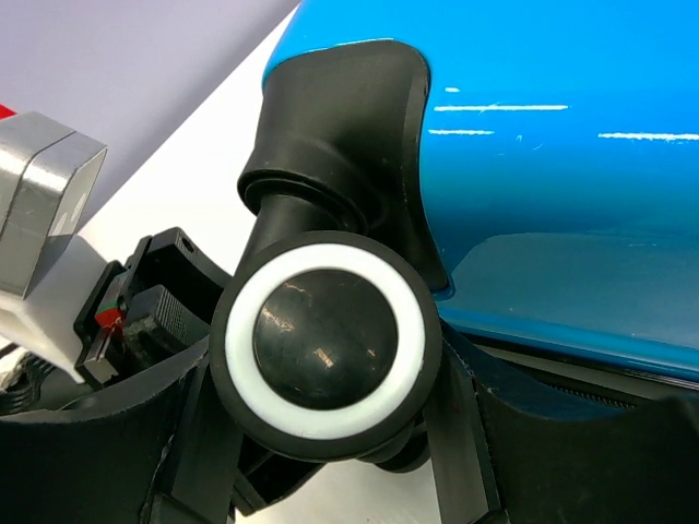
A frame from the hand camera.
From the wheel seen at (324,341) to the point at (424,26) it is 9.1 cm.
Between the wheel seen at (324,341) and the point at (343,33), the more distant from the lens is the point at (343,33).
The difference in camera distance, the point at (326,37) minus the point at (603,487), is 7.2 cm.
